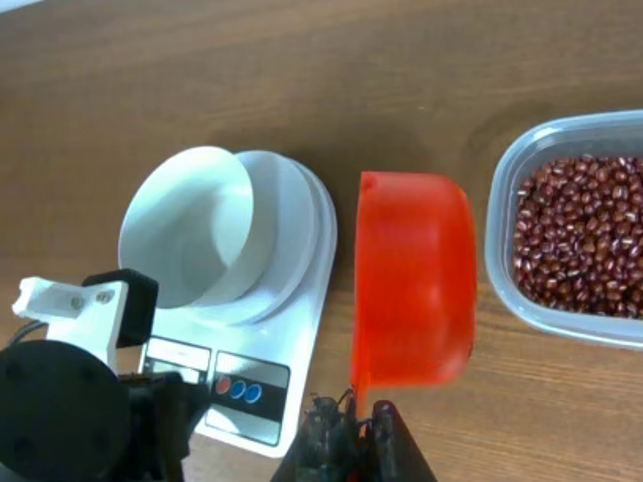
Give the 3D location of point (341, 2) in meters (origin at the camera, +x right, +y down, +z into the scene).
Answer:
(0.020, -0.230, 0.490)

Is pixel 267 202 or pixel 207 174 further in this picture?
pixel 207 174

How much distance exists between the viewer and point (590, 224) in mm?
266

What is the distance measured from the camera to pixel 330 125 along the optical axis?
1.459ft

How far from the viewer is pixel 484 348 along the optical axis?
322 millimetres

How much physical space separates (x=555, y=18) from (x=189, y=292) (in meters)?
0.346

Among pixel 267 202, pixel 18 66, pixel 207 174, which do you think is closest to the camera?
pixel 267 202

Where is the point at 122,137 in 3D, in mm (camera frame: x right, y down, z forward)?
(-219, -114, 583)

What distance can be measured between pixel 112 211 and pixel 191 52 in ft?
0.634

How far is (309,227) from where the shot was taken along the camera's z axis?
14.67 inches

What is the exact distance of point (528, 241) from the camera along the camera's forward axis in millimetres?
276

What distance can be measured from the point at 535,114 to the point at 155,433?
32.0 centimetres

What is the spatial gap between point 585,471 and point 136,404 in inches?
9.86

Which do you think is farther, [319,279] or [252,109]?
[252,109]

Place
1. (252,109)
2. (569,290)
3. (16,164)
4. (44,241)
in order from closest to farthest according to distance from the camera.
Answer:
(569,290), (252,109), (44,241), (16,164)

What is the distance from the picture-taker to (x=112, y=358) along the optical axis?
0.290 meters

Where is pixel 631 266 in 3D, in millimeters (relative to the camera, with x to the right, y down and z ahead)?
(162, 14, 255)

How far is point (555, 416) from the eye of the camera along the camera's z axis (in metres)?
0.290

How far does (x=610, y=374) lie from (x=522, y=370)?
0.163 ft

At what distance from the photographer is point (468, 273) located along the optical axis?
0.097 meters

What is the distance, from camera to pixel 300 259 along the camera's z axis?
0.368 m

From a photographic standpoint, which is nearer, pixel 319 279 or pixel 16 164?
pixel 319 279

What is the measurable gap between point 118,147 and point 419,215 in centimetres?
54.8
